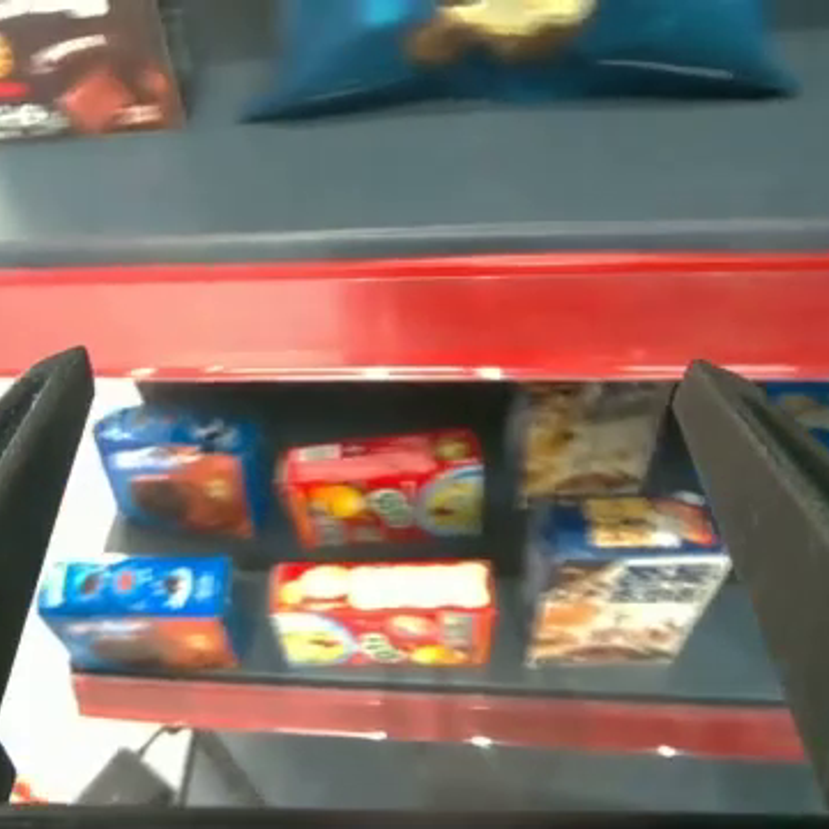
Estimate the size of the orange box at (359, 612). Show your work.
Real size ≈ 15.7 cm
Endpoints: (270, 612), (493, 612)
Size in the image = 493 − 270 = 223 px
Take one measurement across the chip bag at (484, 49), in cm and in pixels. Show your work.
Real size ≈ 17.0 cm
Endpoints: (279, 59), (764, 37)
Size in the image = √((764 − 279)² + (59 − 37)²) = 485 px
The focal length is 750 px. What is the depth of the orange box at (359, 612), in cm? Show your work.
Depth = focal length × real size / size in the image = 750 × 15.7 / 223 = 52.8 cm
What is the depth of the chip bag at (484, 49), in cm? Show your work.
Depth = focal length × real size / size in the image = 750 × 17.0 / 485 = 26.3 cm
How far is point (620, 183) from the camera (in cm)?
25.4
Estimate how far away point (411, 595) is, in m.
0.528
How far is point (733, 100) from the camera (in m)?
0.281
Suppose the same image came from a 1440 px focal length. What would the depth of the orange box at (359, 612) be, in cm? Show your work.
Depth = focal length × real size / size in the image = 1440 × 15.7 / 223 = 101.4 cm
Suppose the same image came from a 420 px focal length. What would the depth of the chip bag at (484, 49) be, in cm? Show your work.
Depth = focal length × real size / size in the image = 420 × 17.0 / 485 = 14.7 cm
